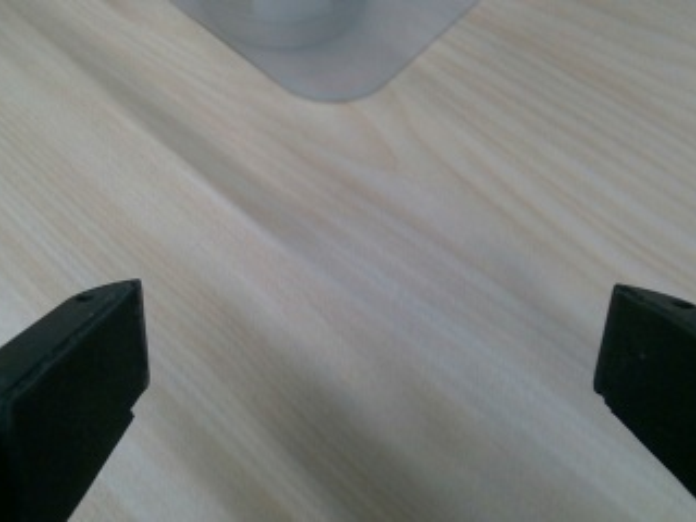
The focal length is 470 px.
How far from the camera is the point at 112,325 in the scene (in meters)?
0.075

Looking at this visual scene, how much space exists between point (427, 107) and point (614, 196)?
0.074m

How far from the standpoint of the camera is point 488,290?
155mm

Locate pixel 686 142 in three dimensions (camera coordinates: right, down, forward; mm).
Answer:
(128, -45, 185)

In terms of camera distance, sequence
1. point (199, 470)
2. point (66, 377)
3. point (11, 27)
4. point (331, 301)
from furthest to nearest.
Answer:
point (11, 27), point (331, 301), point (199, 470), point (66, 377)

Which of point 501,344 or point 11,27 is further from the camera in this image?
point 11,27

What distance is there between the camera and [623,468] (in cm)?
13.9

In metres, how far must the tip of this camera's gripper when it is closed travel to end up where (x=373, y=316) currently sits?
0.037

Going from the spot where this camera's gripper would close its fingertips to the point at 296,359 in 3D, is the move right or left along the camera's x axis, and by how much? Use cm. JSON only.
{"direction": "left", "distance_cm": 1.8}

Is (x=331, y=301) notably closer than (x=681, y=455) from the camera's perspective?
No

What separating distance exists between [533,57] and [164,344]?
0.177 meters

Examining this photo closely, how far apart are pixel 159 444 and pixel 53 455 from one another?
73 millimetres

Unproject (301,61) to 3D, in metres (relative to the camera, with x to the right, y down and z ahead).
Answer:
(-0.018, -0.076, 0.180)

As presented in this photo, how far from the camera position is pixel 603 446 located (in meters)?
0.141

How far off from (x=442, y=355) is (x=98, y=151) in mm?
133

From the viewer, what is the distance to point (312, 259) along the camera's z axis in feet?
0.499

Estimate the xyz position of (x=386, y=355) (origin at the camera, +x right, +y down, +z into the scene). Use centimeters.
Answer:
(1.1, 2.8, 14.3)

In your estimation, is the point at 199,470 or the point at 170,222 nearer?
the point at 199,470

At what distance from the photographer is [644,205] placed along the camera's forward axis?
0.567ft

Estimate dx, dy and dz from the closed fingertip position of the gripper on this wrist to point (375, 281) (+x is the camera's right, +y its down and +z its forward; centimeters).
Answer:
(0.6, 0.0, 3.9)

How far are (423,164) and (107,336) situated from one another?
12.5 centimetres

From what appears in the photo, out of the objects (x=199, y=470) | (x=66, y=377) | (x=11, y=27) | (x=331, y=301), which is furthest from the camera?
(x=11, y=27)

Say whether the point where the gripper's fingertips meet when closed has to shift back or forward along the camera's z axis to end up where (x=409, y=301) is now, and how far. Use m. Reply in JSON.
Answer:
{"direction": "forward", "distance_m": 0.038}

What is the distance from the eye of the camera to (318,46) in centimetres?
18.4

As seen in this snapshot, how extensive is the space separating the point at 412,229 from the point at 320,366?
55 mm

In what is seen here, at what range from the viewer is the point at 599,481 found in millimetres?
137

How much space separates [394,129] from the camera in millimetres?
174
